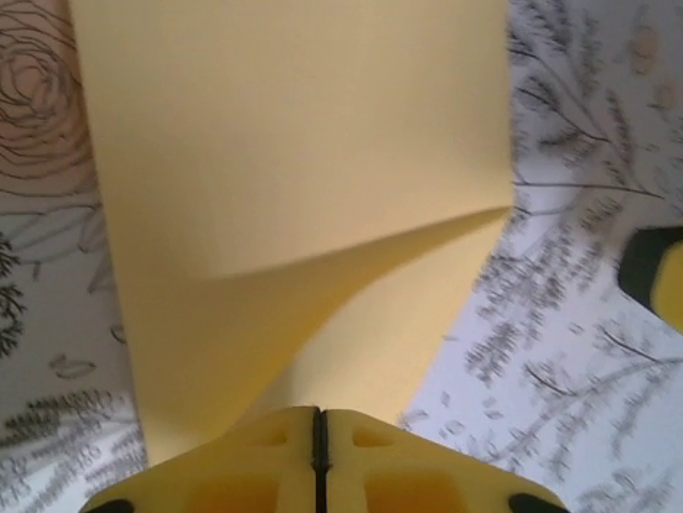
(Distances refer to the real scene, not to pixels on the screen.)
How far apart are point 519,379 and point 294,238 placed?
0.280 ft

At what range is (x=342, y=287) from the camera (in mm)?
125

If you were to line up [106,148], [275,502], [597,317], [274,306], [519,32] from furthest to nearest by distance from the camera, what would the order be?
[597,317]
[519,32]
[274,306]
[106,148]
[275,502]

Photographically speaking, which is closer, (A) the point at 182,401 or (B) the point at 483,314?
(A) the point at 182,401

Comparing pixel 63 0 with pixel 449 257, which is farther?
pixel 449 257

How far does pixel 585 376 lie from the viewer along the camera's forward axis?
7.14 inches

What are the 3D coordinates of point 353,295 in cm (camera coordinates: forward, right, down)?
(12.7, 0.2, 0.9)

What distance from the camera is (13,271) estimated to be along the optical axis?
0.091 metres

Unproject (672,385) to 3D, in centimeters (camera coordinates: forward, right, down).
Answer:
(21.0, 11.7, 4.5)

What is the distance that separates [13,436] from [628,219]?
0.561 feet

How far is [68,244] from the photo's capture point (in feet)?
0.310

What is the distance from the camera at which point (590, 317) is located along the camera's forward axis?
17.7cm

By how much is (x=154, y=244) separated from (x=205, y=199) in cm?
1.3

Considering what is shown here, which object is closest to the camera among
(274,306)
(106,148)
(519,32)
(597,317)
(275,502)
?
(275,502)

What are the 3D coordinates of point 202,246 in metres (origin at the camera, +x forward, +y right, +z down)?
(0.107, -0.026, -0.002)

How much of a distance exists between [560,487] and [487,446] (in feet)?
0.134

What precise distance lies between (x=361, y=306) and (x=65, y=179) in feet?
0.220

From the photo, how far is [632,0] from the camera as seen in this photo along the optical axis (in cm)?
16.0

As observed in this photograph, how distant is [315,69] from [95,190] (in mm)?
48

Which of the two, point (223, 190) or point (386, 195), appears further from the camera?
point (386, 195)

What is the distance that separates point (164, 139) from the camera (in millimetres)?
99

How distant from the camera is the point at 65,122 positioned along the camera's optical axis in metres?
0.090

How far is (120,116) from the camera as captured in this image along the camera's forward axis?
9.5 centimetres
